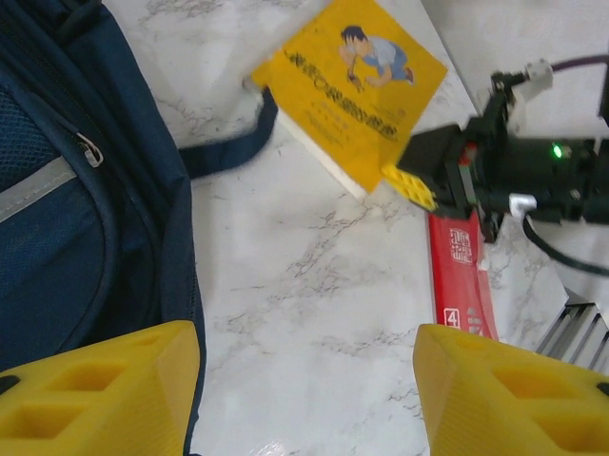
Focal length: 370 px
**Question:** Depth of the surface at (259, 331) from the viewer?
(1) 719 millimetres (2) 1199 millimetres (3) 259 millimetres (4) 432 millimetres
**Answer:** 3

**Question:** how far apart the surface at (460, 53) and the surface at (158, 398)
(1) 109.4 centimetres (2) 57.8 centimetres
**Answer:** 2

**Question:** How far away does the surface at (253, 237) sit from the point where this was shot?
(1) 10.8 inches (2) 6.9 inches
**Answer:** 1

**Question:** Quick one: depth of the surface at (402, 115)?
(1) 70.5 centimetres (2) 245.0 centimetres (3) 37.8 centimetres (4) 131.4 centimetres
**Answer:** 3

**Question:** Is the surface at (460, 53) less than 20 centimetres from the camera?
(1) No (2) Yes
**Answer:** 1

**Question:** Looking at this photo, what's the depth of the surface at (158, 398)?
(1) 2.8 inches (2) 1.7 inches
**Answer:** 1

